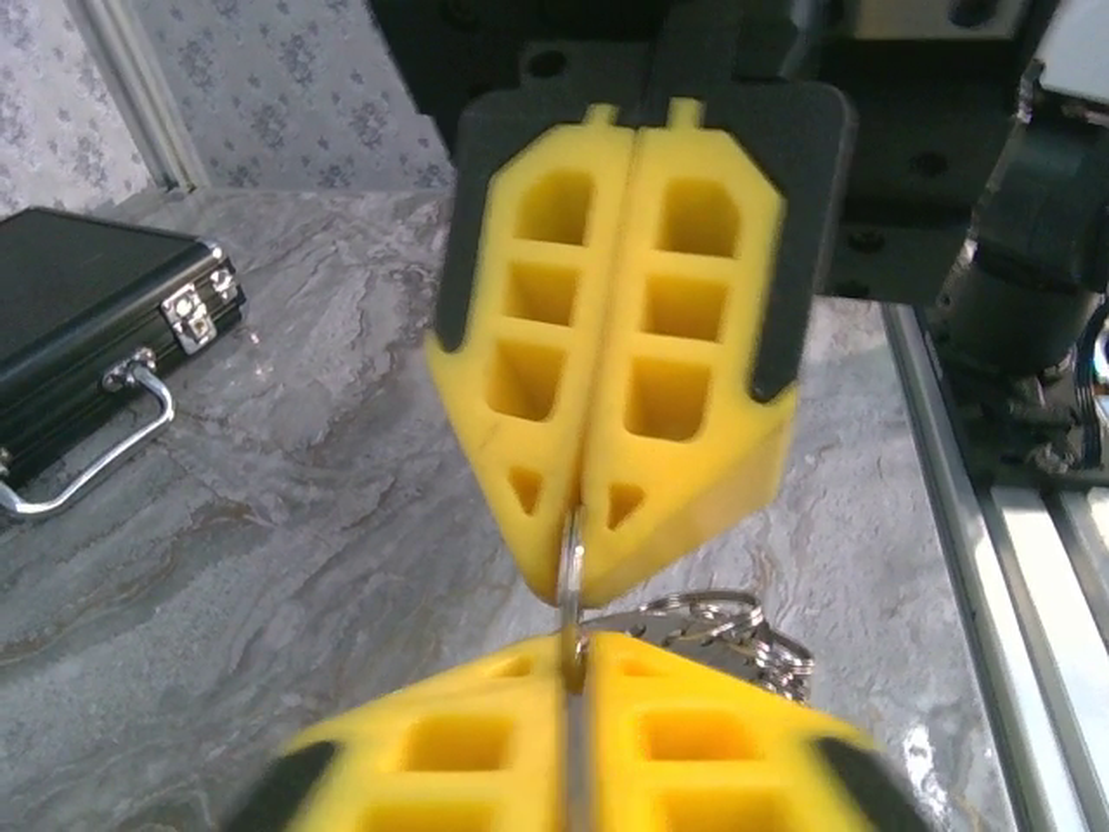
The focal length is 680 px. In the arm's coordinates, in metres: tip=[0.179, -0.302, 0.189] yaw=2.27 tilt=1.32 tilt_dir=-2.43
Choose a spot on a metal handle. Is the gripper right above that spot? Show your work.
Metal handle: at (132, 373)
Where the gripper would land: (572, 673)
Gap right in the picture ~ -0.276 m
Gap up in the picture ~ 0.279 m
Picture right, in the arm's axes = (cos(yaw), sin(yaw)) = (cos(2.27), sin(2.27)) = (-0.644, 0.765)
Picture up, in the arm's axes = (-sin(yaw), cos(yaw)) = (-0.765, -0.644)
Move = gap right * picture right + gap up * picture up = -0.276 * (-0.644, 0.765) + 0.279 * (-0.765, -0.644) = (-0.036, -0.391) m
New position = tip + move = (0.179, -0.302) + (-0.036, -0.391) = (0.143, -0.693) m
Length of the move = sqrt((-0.036)**2 + (-0.391)**2) = 0.393 m
Lined up (within 0.02 m)? 0.393 >= 0.02, so no
